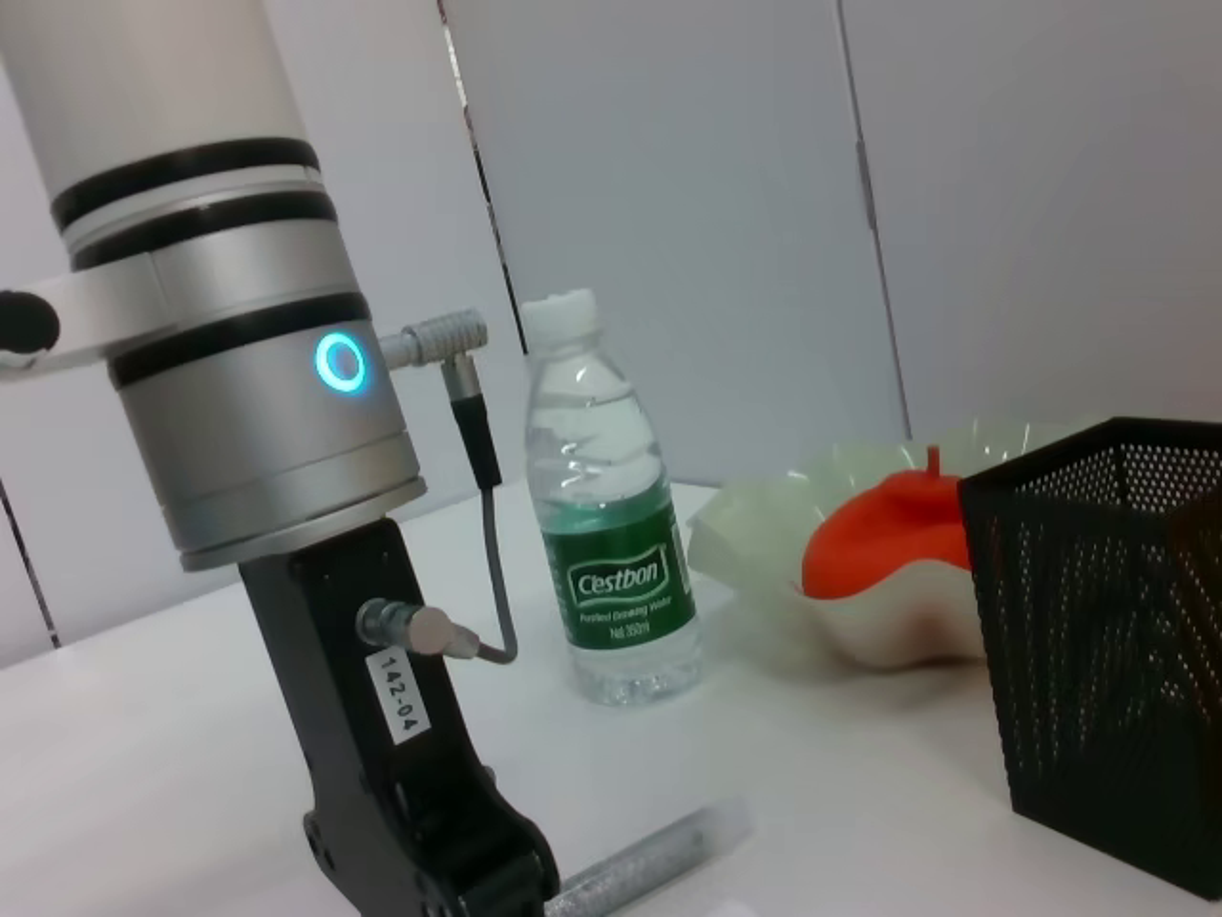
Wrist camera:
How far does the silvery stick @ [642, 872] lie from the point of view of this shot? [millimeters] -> The camera is 367 mm from the silvery stick @ [642, 872].
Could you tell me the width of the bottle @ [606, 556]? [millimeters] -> It measures about 59 mm.
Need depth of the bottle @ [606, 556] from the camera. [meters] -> Depth: 0.484 m.
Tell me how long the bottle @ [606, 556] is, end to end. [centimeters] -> 17.8 cm or so.
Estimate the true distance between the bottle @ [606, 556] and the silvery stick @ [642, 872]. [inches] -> Around 5.8 in.
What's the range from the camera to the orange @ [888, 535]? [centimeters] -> I'd say 47.9 cm.
